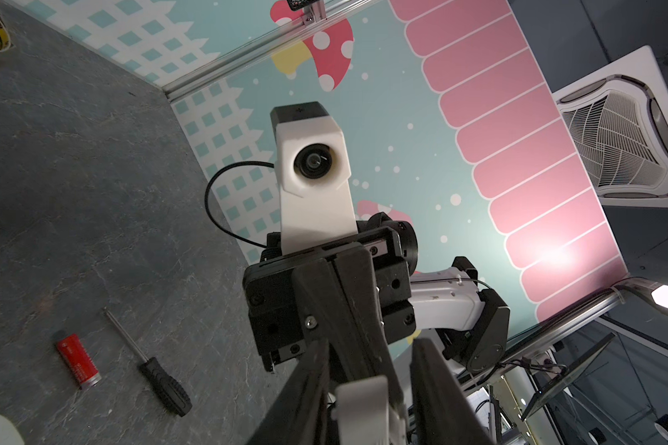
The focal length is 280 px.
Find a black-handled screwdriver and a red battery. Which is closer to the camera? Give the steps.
Black-handled screwdriver: at (169, 389), depth: about 31.8 cm
Red battery: at (69, 346), depth: about 25.0 cm
Compare the depths: 25.0 < 31.8
Closer to the camera: red battery
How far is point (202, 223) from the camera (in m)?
0.570
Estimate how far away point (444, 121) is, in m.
0.776
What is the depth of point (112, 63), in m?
0.522
